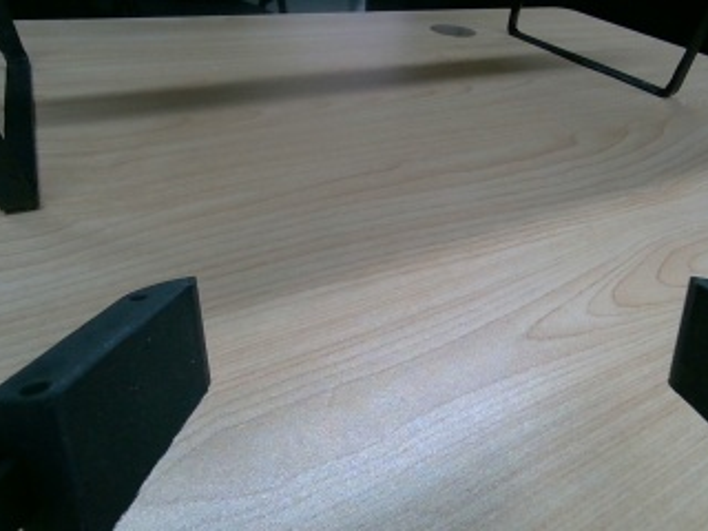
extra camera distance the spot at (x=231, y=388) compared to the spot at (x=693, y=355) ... 10.9 centimeters
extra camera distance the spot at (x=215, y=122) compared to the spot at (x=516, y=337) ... 18.4 centimeters
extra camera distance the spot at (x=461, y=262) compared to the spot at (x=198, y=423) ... 8.4 centimeters
